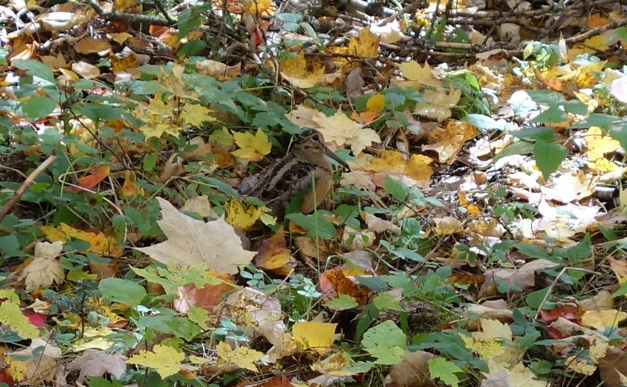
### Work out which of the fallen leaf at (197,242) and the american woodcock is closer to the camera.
The fallen leaf.

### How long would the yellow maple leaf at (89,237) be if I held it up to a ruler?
Approximately 0.5 ft.

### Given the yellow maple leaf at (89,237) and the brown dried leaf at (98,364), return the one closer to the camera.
The brown dried leaf.

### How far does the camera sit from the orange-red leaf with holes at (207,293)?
Approximately 5.2 ft.

